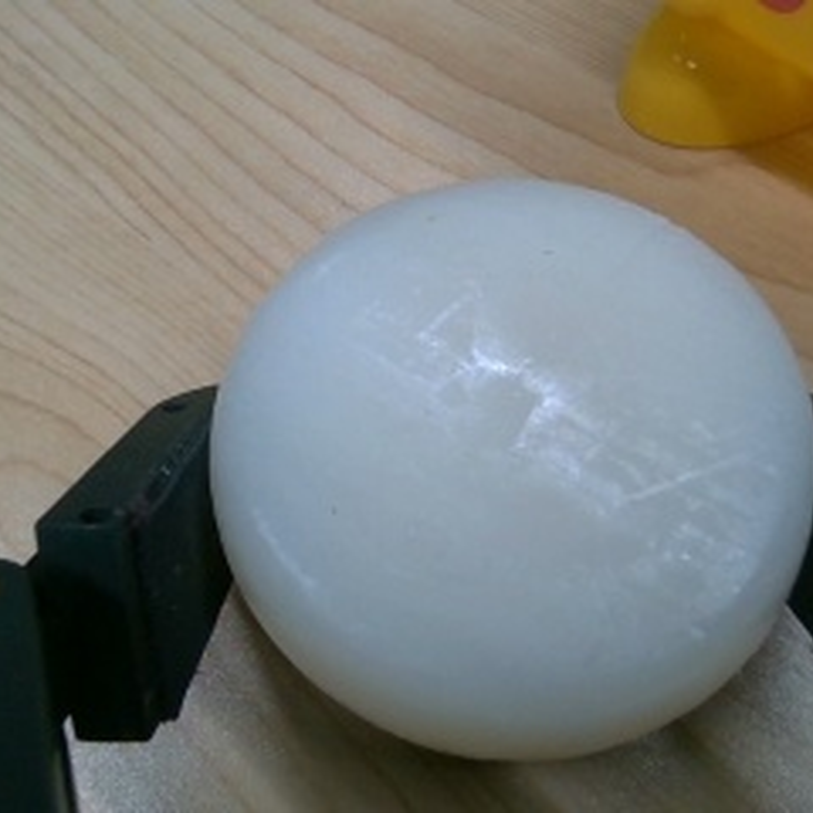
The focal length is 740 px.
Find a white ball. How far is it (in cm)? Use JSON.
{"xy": [516, 469], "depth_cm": 6.9}
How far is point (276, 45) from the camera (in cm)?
15.6
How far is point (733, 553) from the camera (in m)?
0.07
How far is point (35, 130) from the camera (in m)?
0.15
